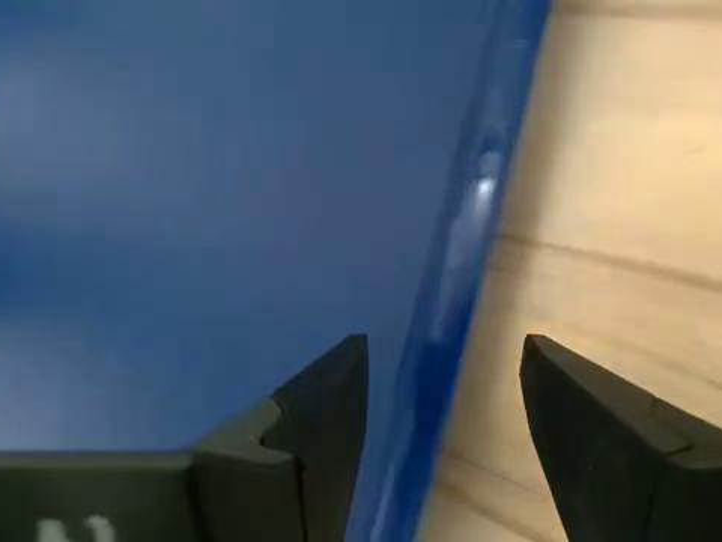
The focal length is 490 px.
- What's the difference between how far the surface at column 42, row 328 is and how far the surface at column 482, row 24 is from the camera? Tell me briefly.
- 9.2 cm, approximately.
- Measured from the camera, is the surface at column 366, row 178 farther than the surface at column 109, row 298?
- No.
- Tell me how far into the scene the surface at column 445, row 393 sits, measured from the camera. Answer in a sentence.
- That's 13.3 cm.
